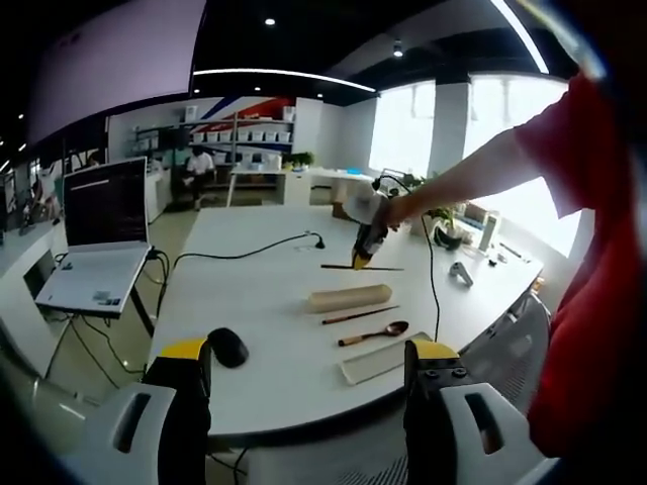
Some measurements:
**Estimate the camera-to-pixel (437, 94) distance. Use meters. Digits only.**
2.27

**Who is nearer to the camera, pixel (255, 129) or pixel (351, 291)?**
pixel (351, 291)

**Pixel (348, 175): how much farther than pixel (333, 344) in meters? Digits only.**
2.89

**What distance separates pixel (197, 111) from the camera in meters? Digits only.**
4.07

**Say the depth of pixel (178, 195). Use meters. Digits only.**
3.80

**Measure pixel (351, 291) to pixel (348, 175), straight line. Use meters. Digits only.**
3.04

